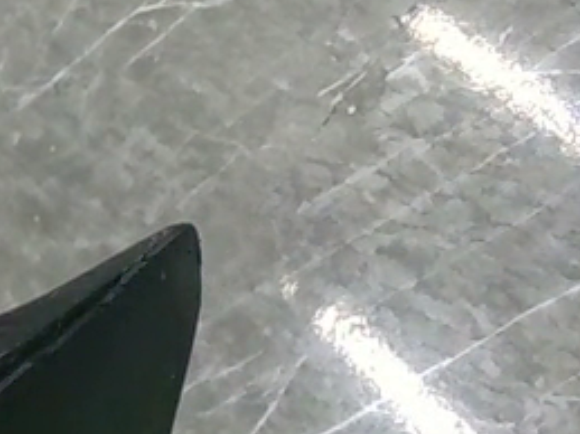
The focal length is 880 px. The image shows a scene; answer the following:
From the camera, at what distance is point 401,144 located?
44.0 centimetres

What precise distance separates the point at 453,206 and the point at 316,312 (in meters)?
0.087

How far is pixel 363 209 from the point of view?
0.444 m

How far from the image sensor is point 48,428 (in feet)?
0.325

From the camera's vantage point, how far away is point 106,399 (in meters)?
0.114

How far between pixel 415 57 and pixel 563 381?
0.178 m

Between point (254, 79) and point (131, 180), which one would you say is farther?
point (131, 180)

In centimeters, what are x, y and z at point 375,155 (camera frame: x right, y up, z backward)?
(4.3, 3.1, -44.7)

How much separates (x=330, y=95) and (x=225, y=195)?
0.080m

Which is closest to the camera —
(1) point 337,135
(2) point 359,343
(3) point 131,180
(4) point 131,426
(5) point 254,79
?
(4) point 131,426

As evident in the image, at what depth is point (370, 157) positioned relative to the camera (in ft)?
1.470

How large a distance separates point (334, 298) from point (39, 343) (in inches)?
13.65

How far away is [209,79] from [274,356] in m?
0.166

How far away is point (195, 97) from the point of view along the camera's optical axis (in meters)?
0.518

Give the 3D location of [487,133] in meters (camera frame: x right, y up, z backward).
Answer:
(0.095, 0.040, -0.416)

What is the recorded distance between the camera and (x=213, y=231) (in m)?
0.491

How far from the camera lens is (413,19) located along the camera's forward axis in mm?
452

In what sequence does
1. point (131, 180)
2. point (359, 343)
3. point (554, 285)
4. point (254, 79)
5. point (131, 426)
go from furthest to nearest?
point (131, 180)
point (254, 79)
point (359, 343)
point (554, 285)
point (131, 426)

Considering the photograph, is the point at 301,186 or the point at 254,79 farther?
the point at 254,79

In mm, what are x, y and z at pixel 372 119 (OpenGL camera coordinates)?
(43, 50, -452)

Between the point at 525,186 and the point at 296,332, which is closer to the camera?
the point at 525,186

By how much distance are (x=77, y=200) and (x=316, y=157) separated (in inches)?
6.45

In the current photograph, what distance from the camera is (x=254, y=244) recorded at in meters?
0.474
